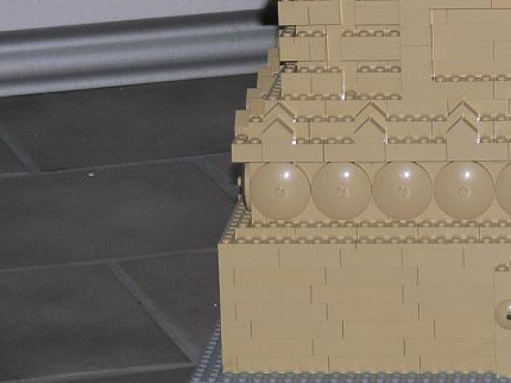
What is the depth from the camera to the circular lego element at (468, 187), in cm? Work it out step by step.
Edges: (434, 191), (494, 191)
Physical size parallel to the image plane ≈ 3.2 cm
Size in pixels = 494 - 434 = 60 px
Focal length ≈ 3860 px
Depth = focal length * physical size / size in pixels = 3860 * 3.2 / 60 = 205.9 cm
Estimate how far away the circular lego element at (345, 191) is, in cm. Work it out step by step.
Edges: (312, 191), (370, 191)
Physical size parallel to the image plane ≈ 3.0 cm
Size in pixels = 370 - 312 = 58 px
Depth = focal length * physical size / size in pixels = 3860 * 3.0 / 58 = 199.7 cm
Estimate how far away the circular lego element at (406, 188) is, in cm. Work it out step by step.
Edges: (372, 191), (432, 191)
Physical size parallel to the image plane ≈ 3.1 cm
Size in pixels = 432 - 372 = 60 px
Depth = focal length * physical size / size in pixels = 3860 * 3.1 / 60 = 199.4 cm
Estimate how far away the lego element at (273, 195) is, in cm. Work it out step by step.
Edges: (244, 192), (310, 191)
Physical size parallel to the image plane ≈ 3.5 cm
Size in pixels = sqrt((310 - 244)^2 + (192 - 191)^2) = 66 px
Depth = focal length * physical size / size in pixels = 3860 * 3.5 / 66 = 204.7 cm
